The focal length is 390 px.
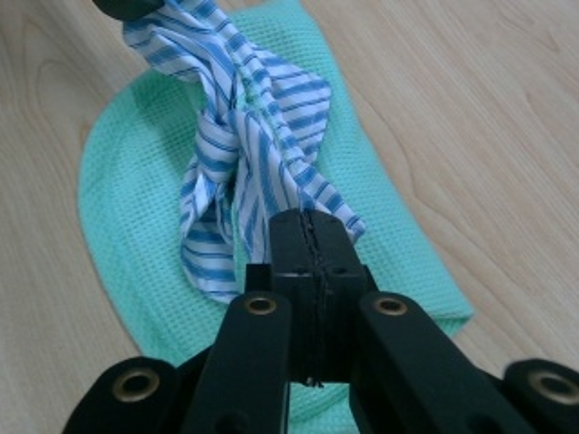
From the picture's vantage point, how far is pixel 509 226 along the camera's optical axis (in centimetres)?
19.6

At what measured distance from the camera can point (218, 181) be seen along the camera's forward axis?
0.124m

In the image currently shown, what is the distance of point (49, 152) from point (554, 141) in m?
0.260

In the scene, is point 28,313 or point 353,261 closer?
point 353,261

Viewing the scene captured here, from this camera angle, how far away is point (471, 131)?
0.713 feet

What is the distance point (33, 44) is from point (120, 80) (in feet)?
0.154

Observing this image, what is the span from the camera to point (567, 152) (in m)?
0.225

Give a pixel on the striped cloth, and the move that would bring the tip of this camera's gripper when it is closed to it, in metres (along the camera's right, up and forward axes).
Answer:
(256, 136), offset (-0.012, 0.027, -0.012)

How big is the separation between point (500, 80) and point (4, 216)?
267mm

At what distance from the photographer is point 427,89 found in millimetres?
224

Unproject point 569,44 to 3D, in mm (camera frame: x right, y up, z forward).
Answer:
(183, 114, 266)

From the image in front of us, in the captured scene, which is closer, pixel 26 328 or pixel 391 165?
pixel 26 328

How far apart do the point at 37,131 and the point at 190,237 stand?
0.091 metres

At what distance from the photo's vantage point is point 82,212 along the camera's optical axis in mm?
153

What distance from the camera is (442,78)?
0.230 meters

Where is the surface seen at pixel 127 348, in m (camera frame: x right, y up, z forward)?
(-0.059, -0.048, 0.139)

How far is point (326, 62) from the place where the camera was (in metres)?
0.187

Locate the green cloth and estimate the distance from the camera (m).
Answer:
(131, 207), 0.158 m

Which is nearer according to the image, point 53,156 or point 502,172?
point 53,156
